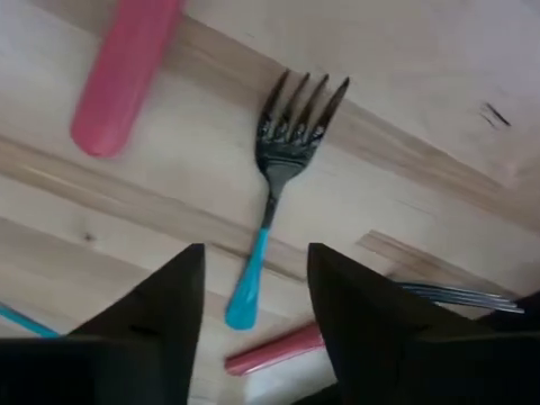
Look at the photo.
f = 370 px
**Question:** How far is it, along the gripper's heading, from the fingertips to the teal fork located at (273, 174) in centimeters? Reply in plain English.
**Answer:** Depth-wise, along the approach, the teal fork located at (273, 174) lies in front of the fingers by 4.1 cm.

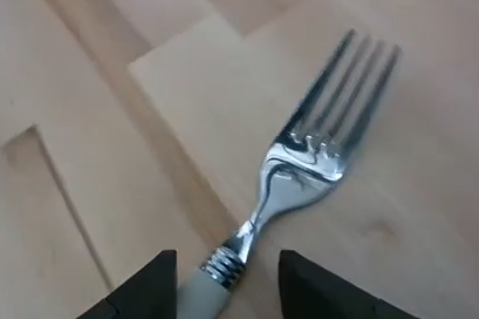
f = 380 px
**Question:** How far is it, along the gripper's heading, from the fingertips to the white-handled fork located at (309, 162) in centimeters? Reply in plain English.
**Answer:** Depth-wise, along the approach, the white-handled fork located at (309, 162) lies in front of the fingers by 1.5 cm.

